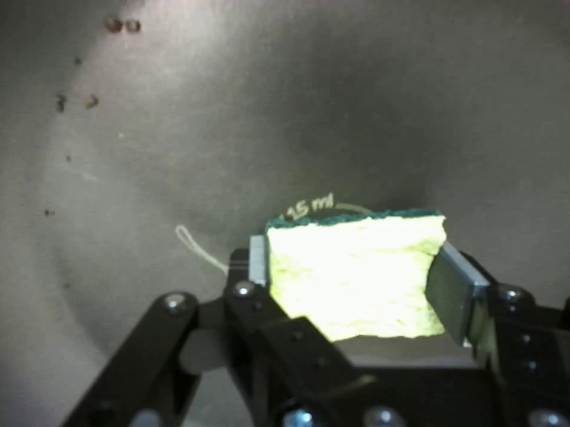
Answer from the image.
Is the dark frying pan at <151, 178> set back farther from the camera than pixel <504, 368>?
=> Yes.
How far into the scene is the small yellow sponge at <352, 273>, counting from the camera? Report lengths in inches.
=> 6
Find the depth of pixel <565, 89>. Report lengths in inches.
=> 6
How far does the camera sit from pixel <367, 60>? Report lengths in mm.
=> 144
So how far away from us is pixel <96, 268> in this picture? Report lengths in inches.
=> 7
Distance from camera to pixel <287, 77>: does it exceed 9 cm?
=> Yes.
